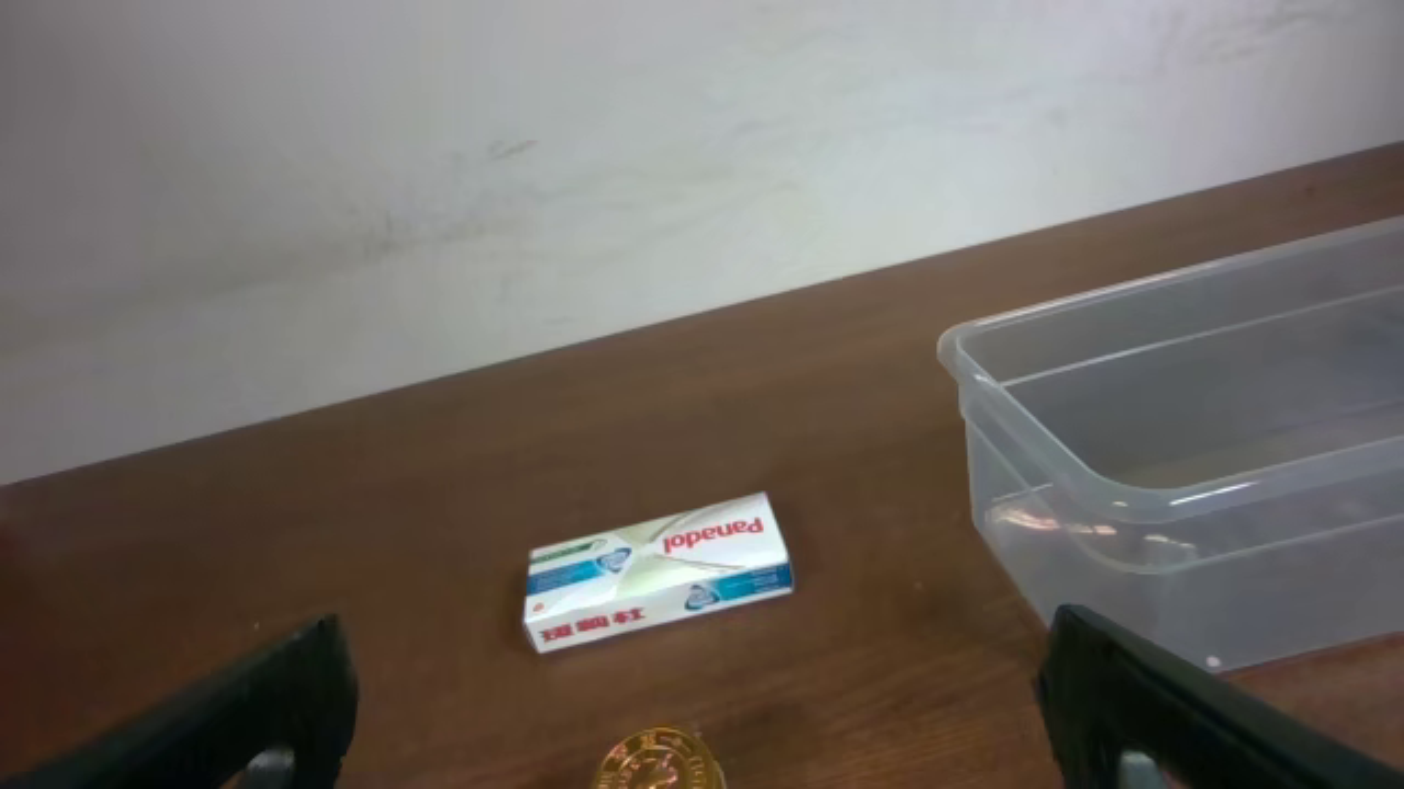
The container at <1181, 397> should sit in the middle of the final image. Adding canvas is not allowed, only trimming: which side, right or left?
left
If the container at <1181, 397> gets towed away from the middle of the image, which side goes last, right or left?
left
